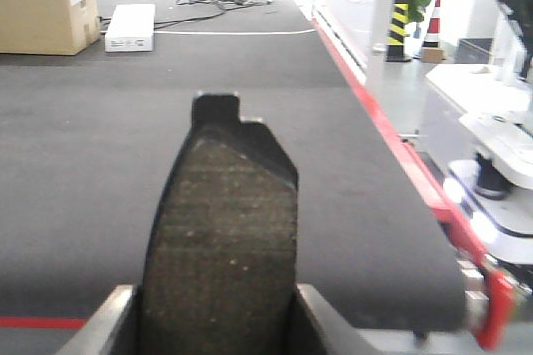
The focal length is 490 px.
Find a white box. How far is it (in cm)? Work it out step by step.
Position in the image: (130, 30)
Endpoints: (108, 27), (153, 27)
Size in pixels = 153 − 108 = 45 px
True size ≈ 13.9 cm
Distance from the camera = focal length × true size / size in pixels = 490 × 13.9 / 45 = 151.4 cm
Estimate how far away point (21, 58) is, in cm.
142.6
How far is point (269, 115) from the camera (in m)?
1.006
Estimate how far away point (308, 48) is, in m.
1.512
